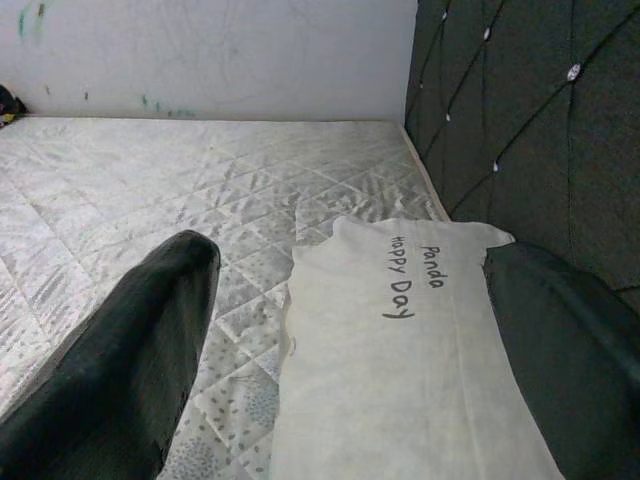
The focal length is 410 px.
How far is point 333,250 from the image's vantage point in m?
0.57

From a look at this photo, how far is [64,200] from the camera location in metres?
0.91

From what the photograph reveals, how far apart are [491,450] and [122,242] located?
716mm

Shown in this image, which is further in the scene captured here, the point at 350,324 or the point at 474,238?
the point at 474,238

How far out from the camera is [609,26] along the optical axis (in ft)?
1.33

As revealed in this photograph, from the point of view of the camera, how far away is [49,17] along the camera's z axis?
120.1 cm

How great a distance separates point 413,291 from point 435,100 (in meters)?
0.68

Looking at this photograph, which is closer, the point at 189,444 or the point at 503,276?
the point at 503,276

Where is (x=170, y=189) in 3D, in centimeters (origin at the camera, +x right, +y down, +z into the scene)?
(-35.2, -10.7, 95.4)

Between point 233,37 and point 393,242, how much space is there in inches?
38.45

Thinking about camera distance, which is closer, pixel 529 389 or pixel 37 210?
pixel 529 389

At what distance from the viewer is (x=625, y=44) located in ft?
1.27

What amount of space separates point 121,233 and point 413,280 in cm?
61.5

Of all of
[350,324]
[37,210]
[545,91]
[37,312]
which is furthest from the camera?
[37,210]

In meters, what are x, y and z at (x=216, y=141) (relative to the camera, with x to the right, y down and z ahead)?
(-0.305, -0.275, 1.192)

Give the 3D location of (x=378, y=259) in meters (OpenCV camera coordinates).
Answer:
(0.072, 0.030, 0.503)

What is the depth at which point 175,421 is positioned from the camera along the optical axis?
0.253 feet

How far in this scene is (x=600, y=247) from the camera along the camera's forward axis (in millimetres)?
409

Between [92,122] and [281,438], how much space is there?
1.29 metres

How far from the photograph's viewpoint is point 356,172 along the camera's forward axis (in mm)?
1035

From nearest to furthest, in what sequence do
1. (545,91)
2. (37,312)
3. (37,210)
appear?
(545,91), (37,312), (37,210)

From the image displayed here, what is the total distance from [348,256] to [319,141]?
2.379 ft

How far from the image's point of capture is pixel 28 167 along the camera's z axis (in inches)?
41.23
